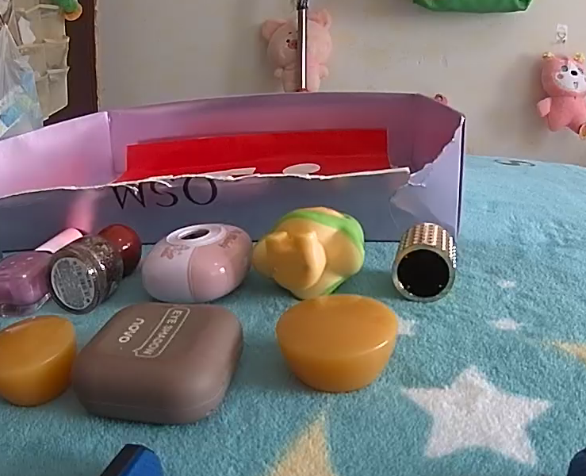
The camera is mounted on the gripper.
* **the spot at (450, 27) distance to camera:** 122.8cm
* **the spot at (453, 82) camera range:** 127.9cm
* **farther target (the spot at (579, 445), the spot at (285, 389)):** the spot at (285, 389)
* **far object the spot at (46, 212) vs the spot at (359, 82):** the spot at (359, 82)
